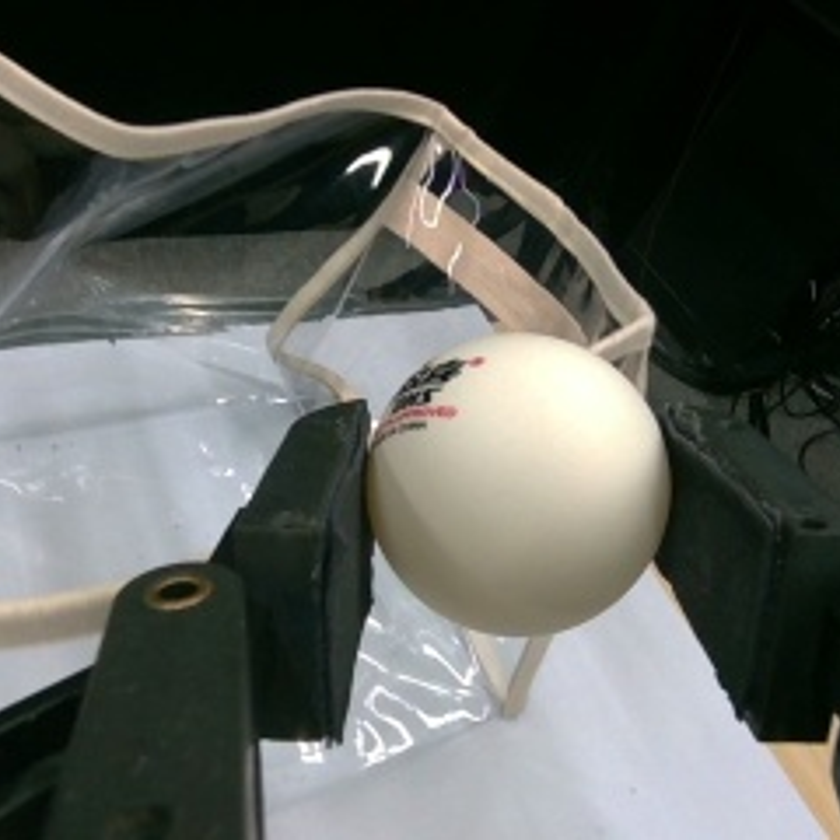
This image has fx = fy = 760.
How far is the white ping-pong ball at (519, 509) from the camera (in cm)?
9.3
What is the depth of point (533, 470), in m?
0.086
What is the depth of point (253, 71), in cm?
96.4
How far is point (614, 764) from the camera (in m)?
0.352
